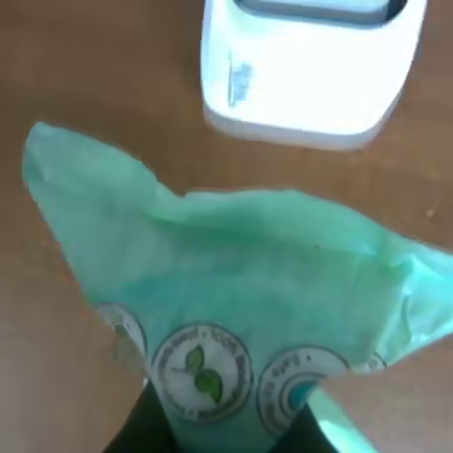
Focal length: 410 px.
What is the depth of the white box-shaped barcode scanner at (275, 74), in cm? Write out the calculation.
True size ≈ 9.0 cm
Edges: (200, 74), (407, 74)
Size in the image = 407 - 200 = 207 px
Depth = focal length × true size / size in the image = 410 × 9.0 / 207 = 17.8 cm
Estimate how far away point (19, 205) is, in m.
0.232
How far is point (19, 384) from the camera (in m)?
0.221
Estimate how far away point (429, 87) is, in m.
0.229
